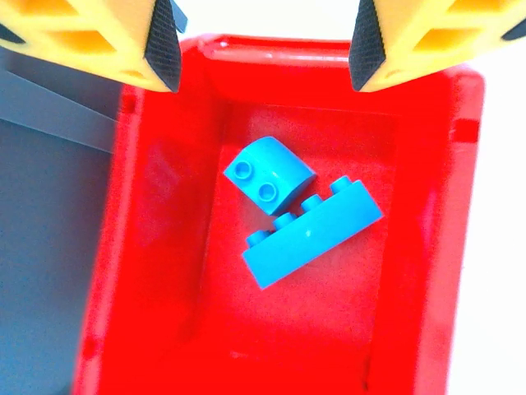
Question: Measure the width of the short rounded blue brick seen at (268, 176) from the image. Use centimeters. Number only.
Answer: 3.4

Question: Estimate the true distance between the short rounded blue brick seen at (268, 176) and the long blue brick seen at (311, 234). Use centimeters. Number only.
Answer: 3.4

